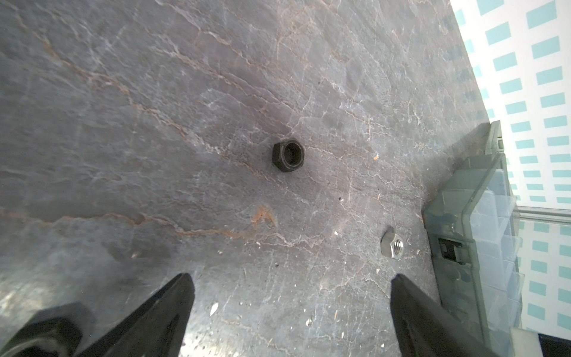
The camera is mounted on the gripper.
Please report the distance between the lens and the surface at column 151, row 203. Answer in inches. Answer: ~4.1 in
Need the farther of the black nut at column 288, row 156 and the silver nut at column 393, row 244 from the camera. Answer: The silver nut
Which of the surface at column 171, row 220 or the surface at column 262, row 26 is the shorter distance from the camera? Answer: The surface at column 171, row 220
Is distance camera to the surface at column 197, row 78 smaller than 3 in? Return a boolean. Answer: False
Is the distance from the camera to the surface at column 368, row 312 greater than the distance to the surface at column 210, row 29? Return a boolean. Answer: True
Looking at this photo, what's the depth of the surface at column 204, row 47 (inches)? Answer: ~4.7 in
